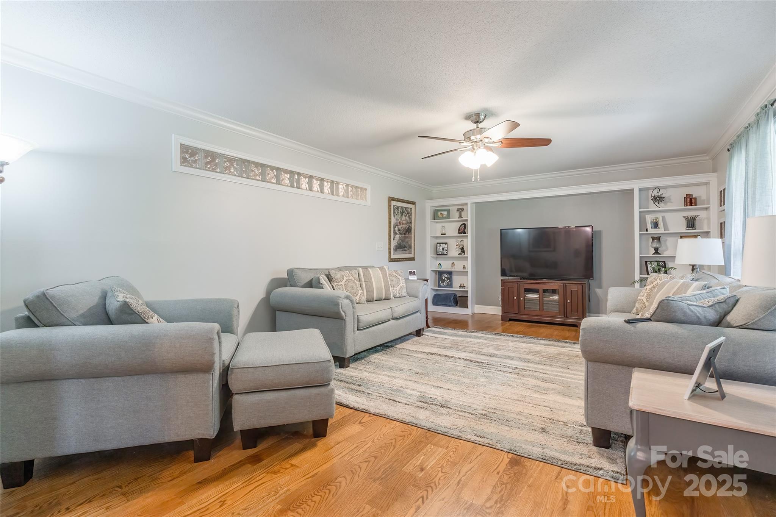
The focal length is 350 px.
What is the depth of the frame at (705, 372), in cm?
129.5
